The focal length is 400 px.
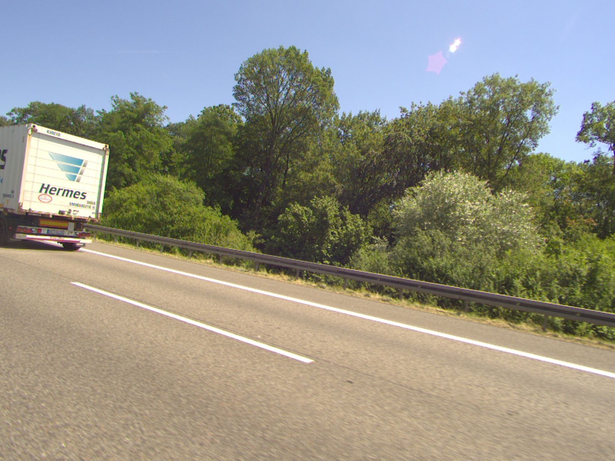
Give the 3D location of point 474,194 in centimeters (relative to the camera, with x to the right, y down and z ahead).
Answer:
(776, -162, 1826)

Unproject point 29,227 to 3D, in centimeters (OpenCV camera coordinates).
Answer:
(-858, -7, 1279)

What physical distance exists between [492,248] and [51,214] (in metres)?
14.3

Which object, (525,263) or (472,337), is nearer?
(472,337)

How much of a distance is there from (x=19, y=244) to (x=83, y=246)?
170 cm

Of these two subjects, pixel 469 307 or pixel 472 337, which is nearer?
pixel 472 337

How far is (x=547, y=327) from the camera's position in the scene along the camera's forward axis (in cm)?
1159

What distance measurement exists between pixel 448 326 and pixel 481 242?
880 centimetres

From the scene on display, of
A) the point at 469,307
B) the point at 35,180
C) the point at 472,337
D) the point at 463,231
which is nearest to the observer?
the point at 472,337

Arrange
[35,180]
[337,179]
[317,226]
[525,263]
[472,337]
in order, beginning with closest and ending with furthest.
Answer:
1. [472,337]
2. [35,180]
3. [525,263]
4. [317,226]
5. [337,179]

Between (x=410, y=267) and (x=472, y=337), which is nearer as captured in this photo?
(x=472, y=337)

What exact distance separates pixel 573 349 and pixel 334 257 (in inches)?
408

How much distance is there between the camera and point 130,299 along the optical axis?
7.48 metres

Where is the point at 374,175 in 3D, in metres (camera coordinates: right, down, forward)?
(8.14, -6.30, 47.90)

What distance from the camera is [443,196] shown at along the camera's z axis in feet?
57.0

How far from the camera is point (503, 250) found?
51.9 feet

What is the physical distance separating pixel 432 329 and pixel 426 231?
29.3 feet

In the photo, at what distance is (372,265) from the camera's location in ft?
52.3

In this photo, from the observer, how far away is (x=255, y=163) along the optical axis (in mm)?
54895

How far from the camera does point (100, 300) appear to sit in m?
7.13

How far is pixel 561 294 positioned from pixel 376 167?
97.1 feet

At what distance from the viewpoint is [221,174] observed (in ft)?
185

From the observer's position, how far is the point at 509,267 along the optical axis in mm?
13639
